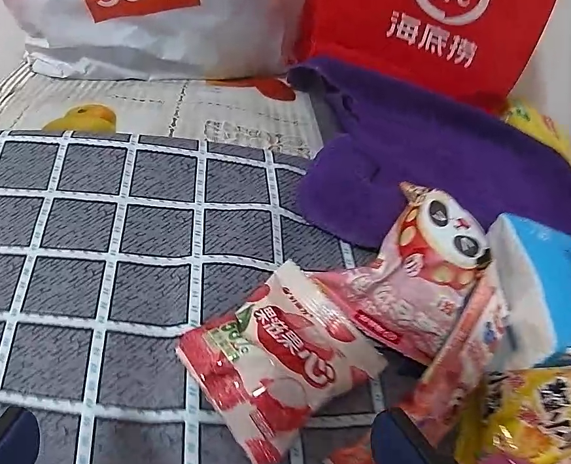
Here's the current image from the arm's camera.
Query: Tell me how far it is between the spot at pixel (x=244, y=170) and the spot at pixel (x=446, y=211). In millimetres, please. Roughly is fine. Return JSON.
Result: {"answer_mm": 123}
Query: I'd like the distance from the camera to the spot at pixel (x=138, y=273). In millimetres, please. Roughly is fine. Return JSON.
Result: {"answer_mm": 182}
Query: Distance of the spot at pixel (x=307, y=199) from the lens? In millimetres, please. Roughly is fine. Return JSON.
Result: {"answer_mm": 234}
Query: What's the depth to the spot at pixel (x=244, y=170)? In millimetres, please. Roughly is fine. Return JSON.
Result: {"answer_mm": 245}
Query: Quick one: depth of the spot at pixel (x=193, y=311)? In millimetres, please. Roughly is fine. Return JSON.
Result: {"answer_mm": 174}
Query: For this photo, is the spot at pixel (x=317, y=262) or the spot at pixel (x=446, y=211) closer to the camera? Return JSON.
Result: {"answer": "spot at pixel (x=446, y=211)"}
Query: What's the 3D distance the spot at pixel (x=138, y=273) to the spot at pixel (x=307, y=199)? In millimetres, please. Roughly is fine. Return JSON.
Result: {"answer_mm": 105}
